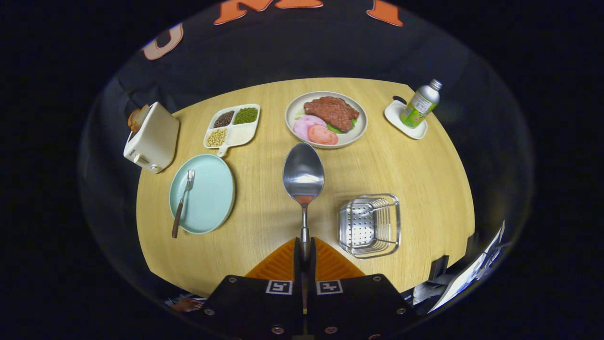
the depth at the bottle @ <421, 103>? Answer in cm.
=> 27.4 cm
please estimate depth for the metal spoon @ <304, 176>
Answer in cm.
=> 15.6 cm
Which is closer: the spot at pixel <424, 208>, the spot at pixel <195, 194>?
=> The spot at pixel <424, 208>
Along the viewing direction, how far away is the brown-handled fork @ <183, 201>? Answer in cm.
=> 29.9 cm
